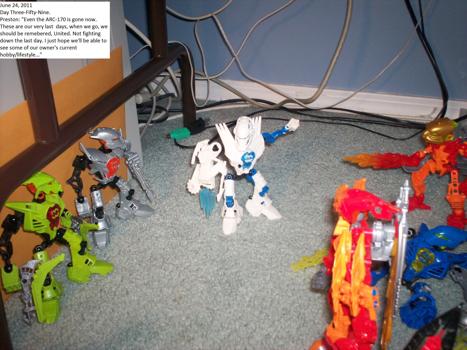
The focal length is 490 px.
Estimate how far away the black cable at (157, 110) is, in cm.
99.0
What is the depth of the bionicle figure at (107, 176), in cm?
64.4
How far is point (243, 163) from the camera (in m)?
0.626
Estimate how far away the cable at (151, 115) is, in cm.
93.5
